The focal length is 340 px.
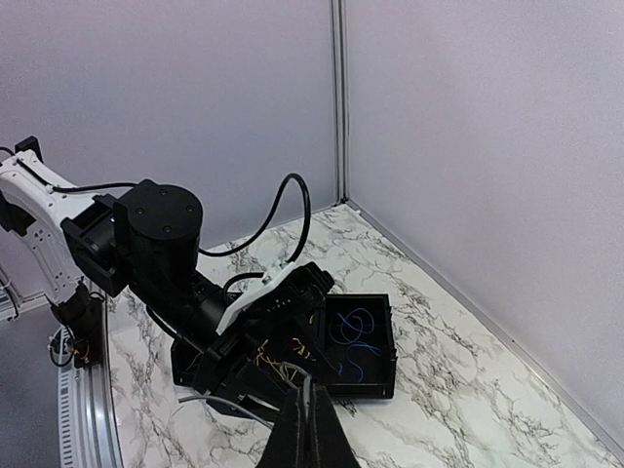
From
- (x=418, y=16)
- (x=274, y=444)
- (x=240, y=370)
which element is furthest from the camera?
(x=418, y=16)

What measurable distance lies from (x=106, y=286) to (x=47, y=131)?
1.860 ft

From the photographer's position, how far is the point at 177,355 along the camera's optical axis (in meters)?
0.515

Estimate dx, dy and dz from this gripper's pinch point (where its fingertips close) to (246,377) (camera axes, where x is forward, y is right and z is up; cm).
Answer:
(13.7, -4.4, -5.7)

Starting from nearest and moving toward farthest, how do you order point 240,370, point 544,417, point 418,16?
point 240,370 → point 544,417 → point 418,16

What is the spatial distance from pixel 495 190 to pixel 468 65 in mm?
225

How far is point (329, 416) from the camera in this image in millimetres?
75

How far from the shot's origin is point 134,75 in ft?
2.032

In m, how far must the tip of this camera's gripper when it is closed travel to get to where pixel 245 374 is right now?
0.154

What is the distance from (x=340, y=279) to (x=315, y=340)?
44.1cm

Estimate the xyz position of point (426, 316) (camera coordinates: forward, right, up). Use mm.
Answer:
(627, 245, -169)

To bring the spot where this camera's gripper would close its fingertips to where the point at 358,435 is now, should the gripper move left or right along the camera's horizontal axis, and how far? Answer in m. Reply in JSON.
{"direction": "right", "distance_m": 0.082}

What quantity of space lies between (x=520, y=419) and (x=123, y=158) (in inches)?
37.88

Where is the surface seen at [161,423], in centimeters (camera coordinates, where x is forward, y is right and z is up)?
(46.6, -23.9, -32.2)

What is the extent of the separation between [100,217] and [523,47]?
59.5 cm

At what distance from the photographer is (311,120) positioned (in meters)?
0.882

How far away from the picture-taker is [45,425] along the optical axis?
43.2 cm

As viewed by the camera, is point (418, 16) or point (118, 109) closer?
point (418, 16)

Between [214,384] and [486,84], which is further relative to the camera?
[486,84]

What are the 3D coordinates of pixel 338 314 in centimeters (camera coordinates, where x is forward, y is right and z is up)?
(60.7, 6.4, -15.3)

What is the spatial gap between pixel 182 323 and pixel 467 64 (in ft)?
1.892

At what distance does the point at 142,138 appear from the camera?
2.301 ft

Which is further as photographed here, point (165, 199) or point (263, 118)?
point (263, 118)

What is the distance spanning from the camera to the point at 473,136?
535mm

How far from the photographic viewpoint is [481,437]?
41.0 centimetres

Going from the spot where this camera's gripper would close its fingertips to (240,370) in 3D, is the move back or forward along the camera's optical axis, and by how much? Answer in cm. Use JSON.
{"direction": "forward", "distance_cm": 13.7}

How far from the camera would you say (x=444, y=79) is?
548mm
